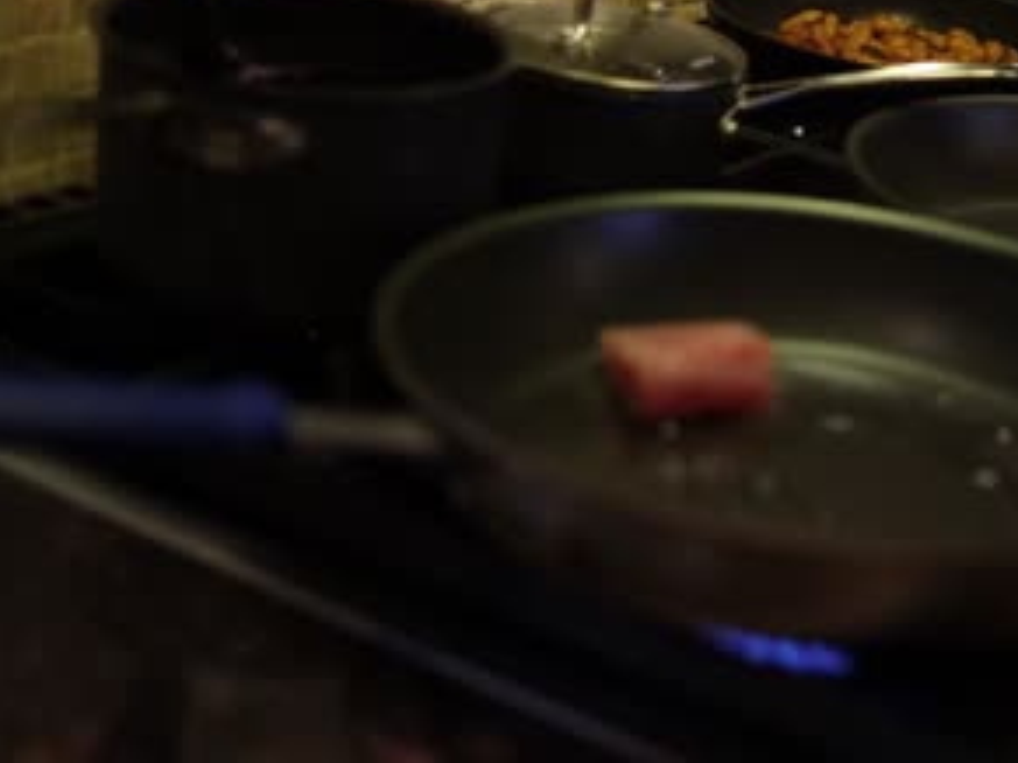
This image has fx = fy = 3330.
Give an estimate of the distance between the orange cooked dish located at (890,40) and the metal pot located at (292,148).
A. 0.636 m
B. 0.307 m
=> A.
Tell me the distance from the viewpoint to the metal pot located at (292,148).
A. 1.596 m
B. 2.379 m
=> A.
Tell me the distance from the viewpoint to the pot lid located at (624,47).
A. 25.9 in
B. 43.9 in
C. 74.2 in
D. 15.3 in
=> C.
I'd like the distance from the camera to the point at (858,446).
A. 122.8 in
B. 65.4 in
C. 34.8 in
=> B.
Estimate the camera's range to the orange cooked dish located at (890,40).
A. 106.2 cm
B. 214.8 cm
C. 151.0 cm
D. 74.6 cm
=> B.
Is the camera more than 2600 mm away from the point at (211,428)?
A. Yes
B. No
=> B.
